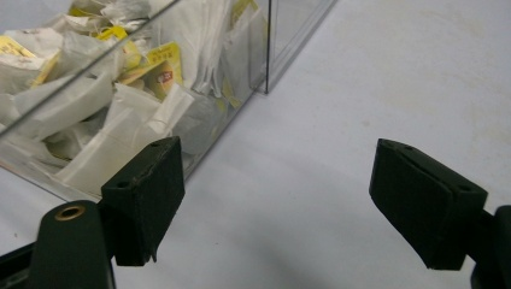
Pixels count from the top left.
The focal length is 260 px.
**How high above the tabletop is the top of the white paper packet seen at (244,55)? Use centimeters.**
6.9

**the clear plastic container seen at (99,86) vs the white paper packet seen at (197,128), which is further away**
white paper packet

